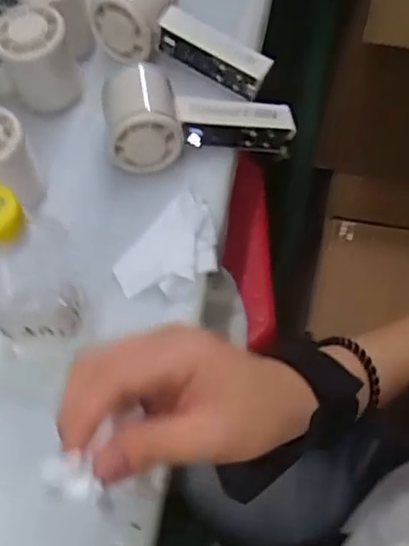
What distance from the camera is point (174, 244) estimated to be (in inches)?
17.18

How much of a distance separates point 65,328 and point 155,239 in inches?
4.82

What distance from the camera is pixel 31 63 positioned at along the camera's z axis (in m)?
0.451

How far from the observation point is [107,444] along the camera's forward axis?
0.219m

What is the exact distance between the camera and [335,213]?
3.101 ft

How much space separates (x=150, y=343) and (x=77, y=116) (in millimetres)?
317

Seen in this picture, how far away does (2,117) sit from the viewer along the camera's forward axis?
0.414m

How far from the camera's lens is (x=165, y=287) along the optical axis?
1.346 ft

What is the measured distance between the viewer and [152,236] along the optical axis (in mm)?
439

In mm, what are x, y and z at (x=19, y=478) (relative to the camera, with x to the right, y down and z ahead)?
(-121, 134, 335)

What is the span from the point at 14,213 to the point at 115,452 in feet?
0.421

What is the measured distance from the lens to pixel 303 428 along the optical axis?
27.2cm

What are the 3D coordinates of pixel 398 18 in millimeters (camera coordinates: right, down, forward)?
(219, -283, 730)

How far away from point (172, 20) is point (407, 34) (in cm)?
38.6

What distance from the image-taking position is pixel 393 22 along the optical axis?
742 millimetres

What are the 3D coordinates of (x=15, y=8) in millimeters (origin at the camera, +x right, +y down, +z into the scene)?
(-154, -205, 480)
